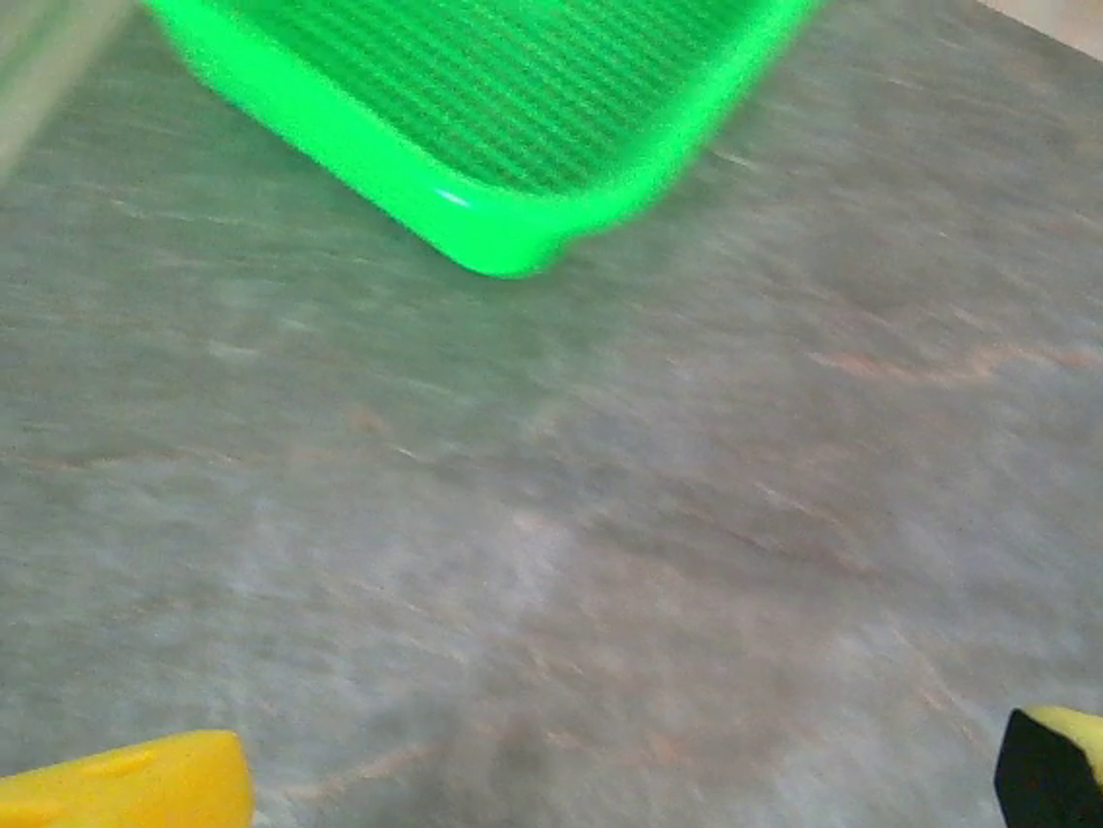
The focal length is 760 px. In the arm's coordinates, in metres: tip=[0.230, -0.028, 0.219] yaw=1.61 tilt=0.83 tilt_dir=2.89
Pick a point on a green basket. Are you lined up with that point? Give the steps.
Green basket: pixel (510, 127)
Going straight down, the gripper lands at: (465, 741)
Gap right in the picture ≈ 0.006 m
Gap up in the picture ≈ 0.282 m
Picture right, in the arm's axes = (cos(yaw), sin(yaw)) = (cos(1.61), sin(1.61)) = (-0.039, 0.999)
Picture up, in the arm's axes = (-sin(yaw), cos(yaw)) = (-0.999, -0.039)
Move = gap right · picture right + gap up · picture up = 0.006 · (-0.039, 0.999) + 0.282 · (-0.999, -0.039) = (-0.282, -0.005) m
New position = tip + move = (0.230, -0.028) + (-0.282, -0.005) = (-0.052, -0.033) m
Distance to move = √((-0.282)² + (-0.005)²) = 0.282 m
Lined up (within 0.02 m)? 0.282 ≥ 0.02, so no
